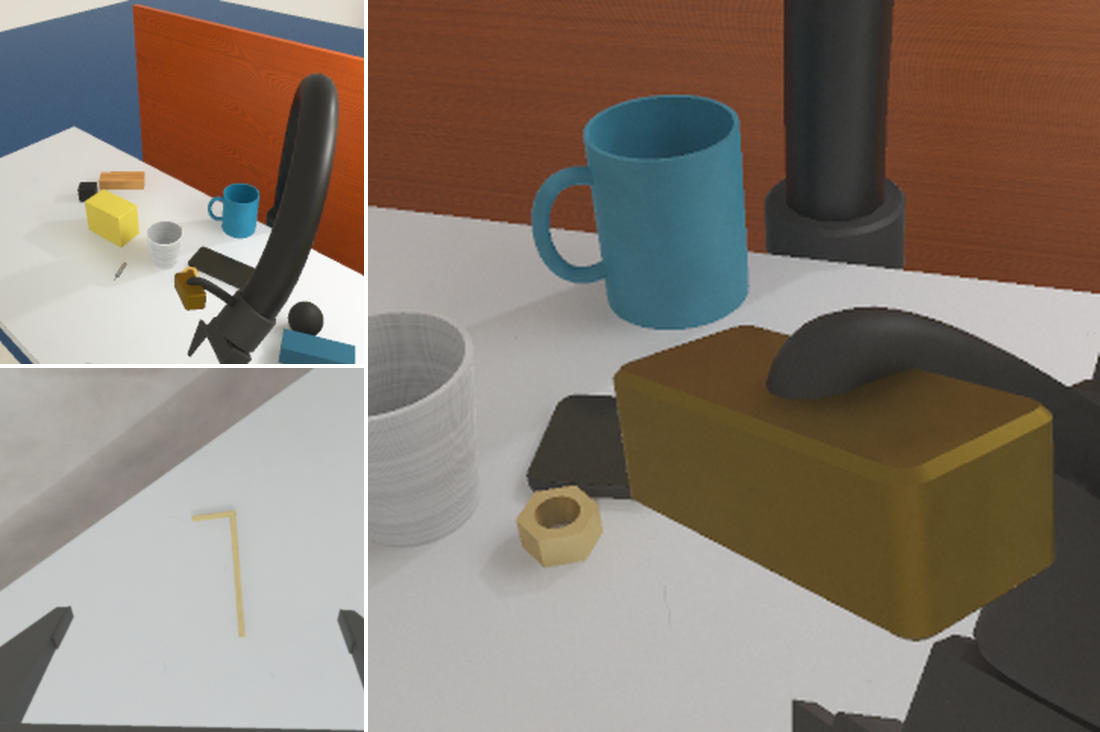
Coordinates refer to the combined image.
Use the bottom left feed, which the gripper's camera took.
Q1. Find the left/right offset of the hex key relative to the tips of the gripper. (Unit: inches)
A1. right 0.6

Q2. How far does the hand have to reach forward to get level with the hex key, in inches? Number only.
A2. 3.9

